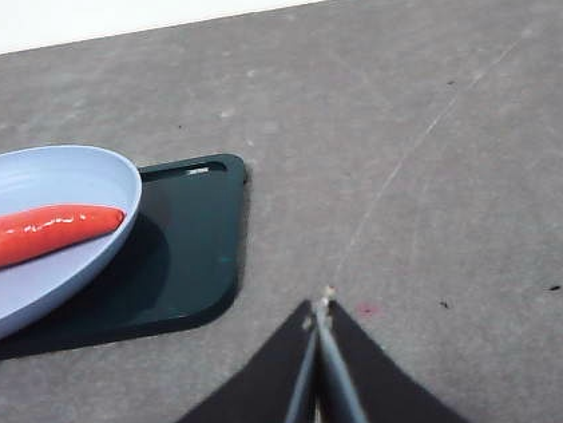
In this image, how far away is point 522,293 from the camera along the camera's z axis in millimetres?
282

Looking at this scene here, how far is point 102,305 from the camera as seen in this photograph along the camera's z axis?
12.90 inches

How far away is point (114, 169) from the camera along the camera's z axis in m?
0.405

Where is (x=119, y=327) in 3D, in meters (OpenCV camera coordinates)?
(-0.080, 0.058, 0.309)

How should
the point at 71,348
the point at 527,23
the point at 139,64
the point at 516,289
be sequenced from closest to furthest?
the point at 516,289 → the point at 71,348 → the point at 527,23 → the point at 139,64

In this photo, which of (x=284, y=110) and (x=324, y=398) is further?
(x=284, y=110)

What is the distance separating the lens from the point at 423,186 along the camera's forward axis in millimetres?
369

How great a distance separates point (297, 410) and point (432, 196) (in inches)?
11.17

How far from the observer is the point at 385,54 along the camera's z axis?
1.817ft

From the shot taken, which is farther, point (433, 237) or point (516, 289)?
point (433, 237)

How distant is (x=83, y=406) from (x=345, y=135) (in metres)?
0.255

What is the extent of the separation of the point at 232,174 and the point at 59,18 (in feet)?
1.518

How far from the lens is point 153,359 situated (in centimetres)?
29.6

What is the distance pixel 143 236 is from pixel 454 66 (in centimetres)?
30.0

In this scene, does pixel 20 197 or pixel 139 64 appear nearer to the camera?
pixel 20 197

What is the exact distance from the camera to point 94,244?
1.205 feet

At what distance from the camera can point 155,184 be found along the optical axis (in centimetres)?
42.8

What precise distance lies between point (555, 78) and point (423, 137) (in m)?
0.128

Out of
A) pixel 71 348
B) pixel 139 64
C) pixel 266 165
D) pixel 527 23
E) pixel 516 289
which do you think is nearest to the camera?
pixel 516 289

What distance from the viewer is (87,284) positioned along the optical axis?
1.068ft

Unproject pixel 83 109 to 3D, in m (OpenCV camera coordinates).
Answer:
(-0.184, -0.096, 0.575)

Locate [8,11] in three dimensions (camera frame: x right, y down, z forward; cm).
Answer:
(-32.8, -24.2, 74.7)

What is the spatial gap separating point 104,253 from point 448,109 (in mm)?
268
